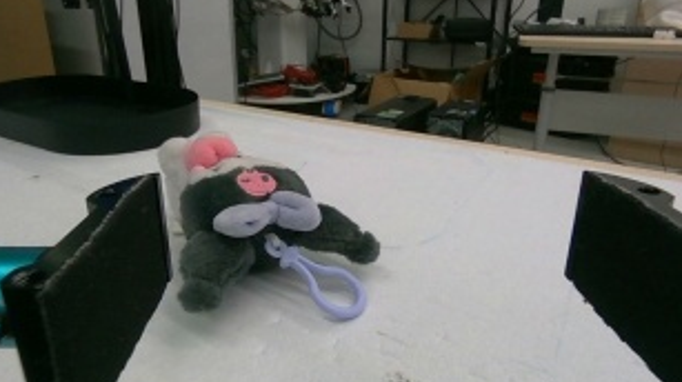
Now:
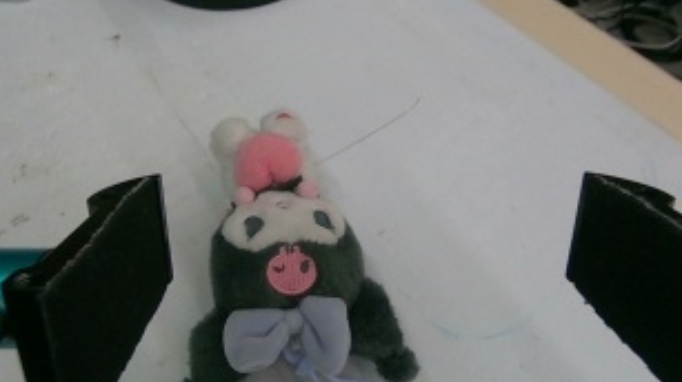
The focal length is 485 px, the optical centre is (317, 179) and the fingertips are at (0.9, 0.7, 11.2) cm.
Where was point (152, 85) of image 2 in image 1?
[81, 191]
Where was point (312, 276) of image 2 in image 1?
[273, 184]
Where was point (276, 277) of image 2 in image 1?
[245, 185]
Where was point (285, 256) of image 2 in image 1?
[247, 174]
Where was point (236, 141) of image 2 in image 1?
[182, 146]
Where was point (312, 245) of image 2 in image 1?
[265, 168]
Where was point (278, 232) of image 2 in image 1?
[237, 164]
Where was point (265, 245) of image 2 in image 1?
[230, 169]
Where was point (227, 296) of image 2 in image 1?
[210, 208]
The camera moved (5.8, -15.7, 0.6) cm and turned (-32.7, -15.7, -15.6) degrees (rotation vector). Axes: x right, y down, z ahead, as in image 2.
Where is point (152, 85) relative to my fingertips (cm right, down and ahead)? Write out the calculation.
Match in image 1: (81, 191)
Lens distortion: small
Without the rotation = (81, 191) rotated by (32.7, 15.7, 15.6) degrees = (248, -157)
Shift in y = -157 - 85 = -242 px
Pixels from centre = -157 - 179 = -336 px
Depth = (focal length × move down - pixels from centre × move ahead) / shift = (485 × (-15.7) - (-336) × 0.6) / (-242) = (-7614.5 - (-201.6)) / (-242) = -7412.9 / (-242) = 30.6 cm
Right of the camera = (x - centre x) × depth / focal length = (152 - 317) × 30.6 / 485 = -10.4 cm
Down from the camera = (y - centre y) × depth / focal length = (85 - 179) × 30.6 / 485 = -5.9 cm
From the fingertips = (right, down, depth) - fingertips = (-10.4, -5.9, 30.6) - (0.9, 0.7, 11.2) = (-11.3, -6.6, 19.4) cm
Between the fingers? no
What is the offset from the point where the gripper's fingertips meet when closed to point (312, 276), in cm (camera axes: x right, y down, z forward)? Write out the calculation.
Match in image 1: (273, 184)
Lens distortion: small
Without the rotation = (273, 184) rotated by (32.7, 15.7, 15.6) degrees = (458, -120)
Shift in y = -120 - 276 = -396 px
Pixels from centre = -120 - 179 = -299 px
Depth = (focal length × move down - pixels from centre × move ahead) / shift = (485 × (-15.7) - (-299) × 0.6) / (-396) = (-7614.5 - (-179.4)) / (-396) = -7435.1 / (-396) = 18.8 cm
Right of the camera = (x - centre x) × depth / focal length = (312 - 317) × 18.8 / 485 = -0.2 cm
Down from the camera = (y - centre y) × depth / focal length = (276 - 179) × 18.8 / 485 = 3.8 cm
From the fingertips = (right, down, depth) - fingertips = (-0.2, 3.8, 18.8) - (0.9, 0.7, 11.2) = (-1.1, 3.1, 7.6) cm
Between the fingers? no
